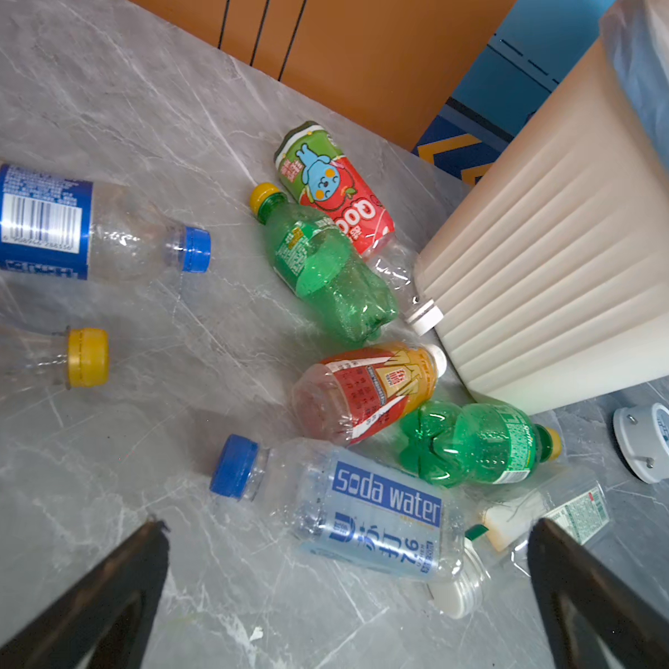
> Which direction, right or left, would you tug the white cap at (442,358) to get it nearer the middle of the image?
left
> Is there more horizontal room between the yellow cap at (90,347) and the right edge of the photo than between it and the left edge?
yes
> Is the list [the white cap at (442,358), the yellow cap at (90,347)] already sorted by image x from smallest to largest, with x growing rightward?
no
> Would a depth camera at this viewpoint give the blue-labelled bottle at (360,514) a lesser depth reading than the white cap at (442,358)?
yes
